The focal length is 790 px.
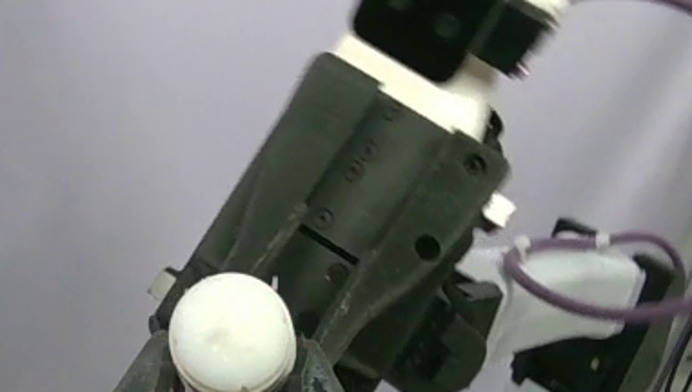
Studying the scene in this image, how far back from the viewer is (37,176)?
0.799m

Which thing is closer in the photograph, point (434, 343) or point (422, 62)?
point (422, 62)

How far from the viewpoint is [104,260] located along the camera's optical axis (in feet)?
2.730

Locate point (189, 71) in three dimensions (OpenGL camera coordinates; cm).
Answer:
(-15.7, 12.4, -78.5)

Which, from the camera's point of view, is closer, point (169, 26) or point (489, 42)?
point (489, 42)

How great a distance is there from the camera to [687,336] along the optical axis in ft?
2.804

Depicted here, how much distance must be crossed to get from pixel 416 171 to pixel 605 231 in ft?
2.396

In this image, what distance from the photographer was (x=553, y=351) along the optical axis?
1.898 ft

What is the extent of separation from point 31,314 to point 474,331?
628mm

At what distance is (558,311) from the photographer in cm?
48.1

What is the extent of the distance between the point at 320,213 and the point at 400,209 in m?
0.024

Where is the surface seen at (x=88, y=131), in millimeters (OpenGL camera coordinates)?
(-264, 66, -790)

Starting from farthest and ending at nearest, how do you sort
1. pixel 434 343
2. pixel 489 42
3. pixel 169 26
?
pixel 169 26, pixel 434 343, pixel 489 42

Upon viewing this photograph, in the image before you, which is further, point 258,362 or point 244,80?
point 244,80

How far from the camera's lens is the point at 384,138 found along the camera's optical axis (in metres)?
0.245

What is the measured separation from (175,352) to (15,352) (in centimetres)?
83.6

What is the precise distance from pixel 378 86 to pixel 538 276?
10.38 inches

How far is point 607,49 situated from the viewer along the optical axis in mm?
857

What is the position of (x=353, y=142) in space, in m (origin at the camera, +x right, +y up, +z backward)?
(0.002, 0.016, -0.244)

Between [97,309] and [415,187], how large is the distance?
690mm

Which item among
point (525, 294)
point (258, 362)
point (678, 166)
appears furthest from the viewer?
point (678, 166)

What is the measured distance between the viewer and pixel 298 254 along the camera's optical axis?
0.784 feet

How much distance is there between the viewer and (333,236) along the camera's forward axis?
239 mm
